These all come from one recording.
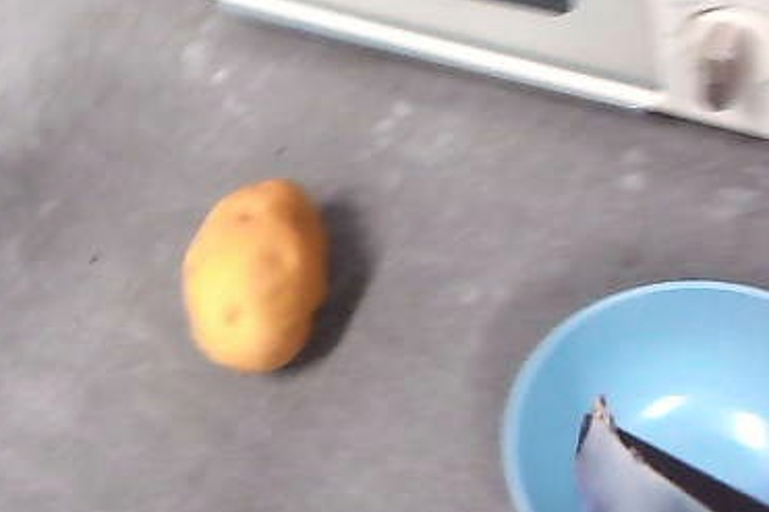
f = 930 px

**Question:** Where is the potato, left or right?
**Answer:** Left

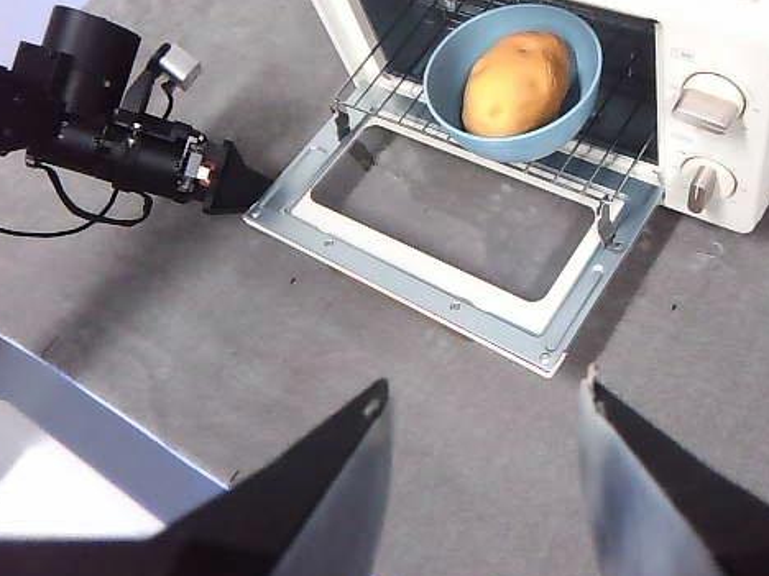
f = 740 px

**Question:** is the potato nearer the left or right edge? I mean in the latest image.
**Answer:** Right

